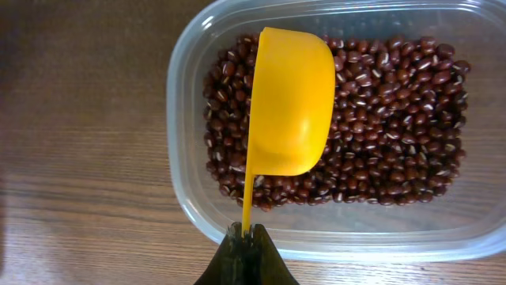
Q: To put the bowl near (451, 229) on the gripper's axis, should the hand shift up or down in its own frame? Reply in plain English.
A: Move down.
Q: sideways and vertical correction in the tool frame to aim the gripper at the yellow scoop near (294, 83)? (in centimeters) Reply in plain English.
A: Move 1.5 cm right and 5.3 cm up.
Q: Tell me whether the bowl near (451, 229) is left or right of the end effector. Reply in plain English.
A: Right, that's it.
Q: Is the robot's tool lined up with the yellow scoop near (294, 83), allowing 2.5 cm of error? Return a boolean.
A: false
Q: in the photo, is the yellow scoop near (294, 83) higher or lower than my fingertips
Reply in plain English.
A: In the photo, the yellow scoop near (294, 83) appears higher than the fingertips.
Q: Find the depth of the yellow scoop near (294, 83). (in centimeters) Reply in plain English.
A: Close to 8.9 cm.
